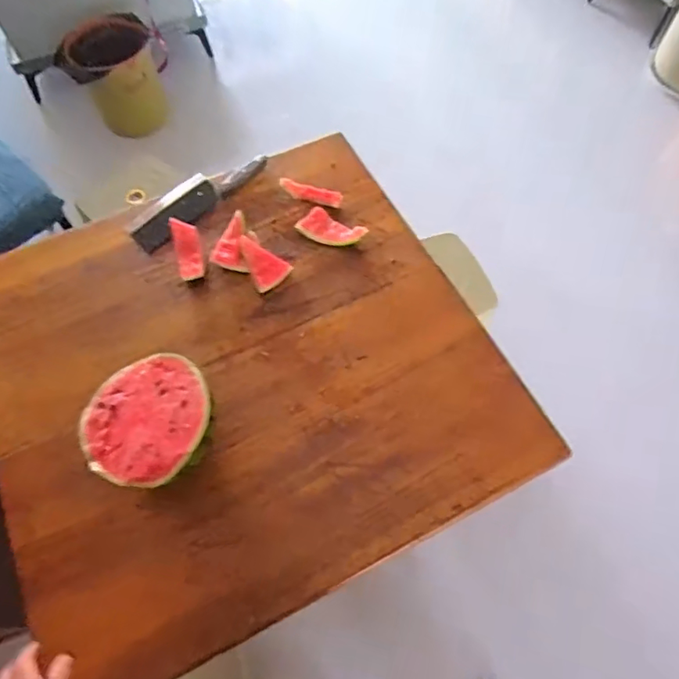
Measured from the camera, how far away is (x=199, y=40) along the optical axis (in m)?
1.787

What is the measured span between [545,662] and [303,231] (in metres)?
1.249

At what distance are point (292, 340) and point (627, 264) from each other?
1875 mm

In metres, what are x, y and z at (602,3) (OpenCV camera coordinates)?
(0.969, -1.237, 1.959)

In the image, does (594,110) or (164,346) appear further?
(594,110)

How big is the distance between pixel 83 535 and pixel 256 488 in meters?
0.236

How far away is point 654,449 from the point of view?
212.1 cm

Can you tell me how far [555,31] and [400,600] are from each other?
7.331ft

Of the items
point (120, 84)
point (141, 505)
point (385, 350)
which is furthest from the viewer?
point (120, 84)

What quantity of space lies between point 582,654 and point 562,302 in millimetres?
1573

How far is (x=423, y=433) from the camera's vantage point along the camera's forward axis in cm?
78.3

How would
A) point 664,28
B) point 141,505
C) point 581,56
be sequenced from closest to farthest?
point 141,505 → point 664,28 → point 581,56

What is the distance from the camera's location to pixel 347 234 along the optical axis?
932mm

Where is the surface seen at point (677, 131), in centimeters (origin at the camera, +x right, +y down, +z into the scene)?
(117.0, -72.1, 183.9)

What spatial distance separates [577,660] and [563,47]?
2200 millimetres

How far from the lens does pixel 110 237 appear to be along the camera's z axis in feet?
3.127

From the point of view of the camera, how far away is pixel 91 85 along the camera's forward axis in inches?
60.32

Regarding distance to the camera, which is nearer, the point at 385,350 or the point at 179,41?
the point at 385,350

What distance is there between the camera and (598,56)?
206.2 cm

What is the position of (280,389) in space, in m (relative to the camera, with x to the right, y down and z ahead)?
(-0.091, 0.077, 0.822)

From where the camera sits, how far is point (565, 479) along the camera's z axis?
2.334 meters

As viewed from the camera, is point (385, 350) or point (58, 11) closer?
point (385, 350)

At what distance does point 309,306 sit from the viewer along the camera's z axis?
885 millimetres
